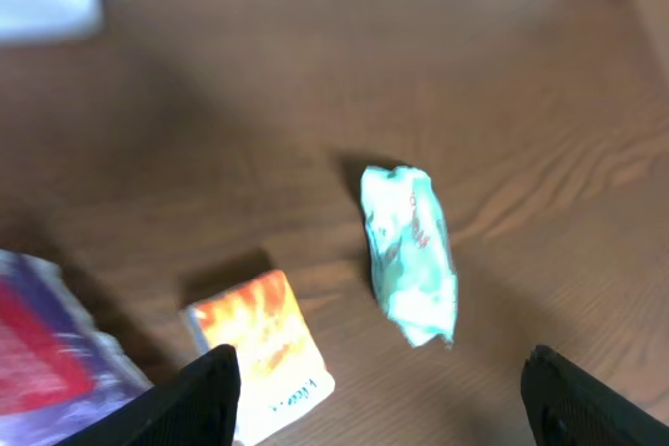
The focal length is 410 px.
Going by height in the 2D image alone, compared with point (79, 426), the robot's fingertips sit higher.
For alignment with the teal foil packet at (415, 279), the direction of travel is right.
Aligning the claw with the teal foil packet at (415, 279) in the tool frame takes 2.2 centimeters to the right and 7.0 centimeters down.
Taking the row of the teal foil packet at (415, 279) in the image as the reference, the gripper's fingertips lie below it.
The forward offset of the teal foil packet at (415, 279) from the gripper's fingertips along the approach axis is 14.2 centimeters.
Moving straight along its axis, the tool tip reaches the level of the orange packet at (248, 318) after 9.0 centimeters.
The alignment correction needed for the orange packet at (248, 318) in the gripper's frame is 6.6 centimeters to the left and 5.9 centimeters down.
